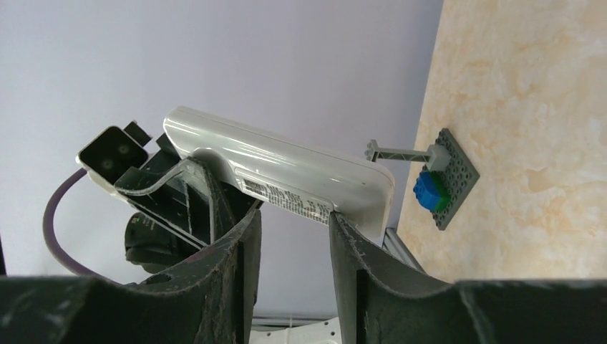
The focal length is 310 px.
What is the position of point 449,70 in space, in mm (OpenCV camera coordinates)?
(261, -185, 550)

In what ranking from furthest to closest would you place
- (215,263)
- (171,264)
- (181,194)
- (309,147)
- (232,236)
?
(171,264), (181,194), (309,147), (232,236), (215,263)

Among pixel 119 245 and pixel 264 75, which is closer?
pixel 264 75

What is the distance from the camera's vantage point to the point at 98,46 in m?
0.613

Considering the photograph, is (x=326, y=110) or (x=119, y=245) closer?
(x=326, y=110)

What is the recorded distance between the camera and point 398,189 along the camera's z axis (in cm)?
74.0

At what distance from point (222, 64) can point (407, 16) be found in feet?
1.294

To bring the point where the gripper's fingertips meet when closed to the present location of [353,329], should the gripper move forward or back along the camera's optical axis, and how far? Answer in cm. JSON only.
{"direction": "back", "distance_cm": 6.8}

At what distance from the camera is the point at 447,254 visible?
52.0cm

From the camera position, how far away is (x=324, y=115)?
68.6 centimetres

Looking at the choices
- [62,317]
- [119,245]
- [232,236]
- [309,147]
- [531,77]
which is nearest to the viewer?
[62,317]

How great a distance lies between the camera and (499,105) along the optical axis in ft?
1.382

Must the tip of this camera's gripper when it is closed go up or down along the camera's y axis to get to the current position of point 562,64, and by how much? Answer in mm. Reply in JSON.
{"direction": "up", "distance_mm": 140}

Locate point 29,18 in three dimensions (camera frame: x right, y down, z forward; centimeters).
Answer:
(-52.8, -30.0, 59.1)

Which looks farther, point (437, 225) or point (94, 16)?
point (94, 16)

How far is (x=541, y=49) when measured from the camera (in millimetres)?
360

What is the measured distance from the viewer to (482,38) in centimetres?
46.5

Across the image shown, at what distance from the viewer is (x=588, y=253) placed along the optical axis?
292 mm

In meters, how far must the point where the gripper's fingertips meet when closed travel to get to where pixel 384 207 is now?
0.042

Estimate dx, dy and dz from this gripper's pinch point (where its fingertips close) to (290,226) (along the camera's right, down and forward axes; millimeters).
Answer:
(-27, 109, 612)

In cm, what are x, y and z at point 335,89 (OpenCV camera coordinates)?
(6.8, -18.2, 67.1)

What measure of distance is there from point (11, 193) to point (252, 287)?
869 mm

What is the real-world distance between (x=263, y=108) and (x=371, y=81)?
24.3 cm

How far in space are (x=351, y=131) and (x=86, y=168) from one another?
53.8 cm

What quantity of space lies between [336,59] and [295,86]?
0.337 ft

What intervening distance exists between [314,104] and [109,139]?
1.553ft

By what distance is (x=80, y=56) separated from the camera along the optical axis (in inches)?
24.26
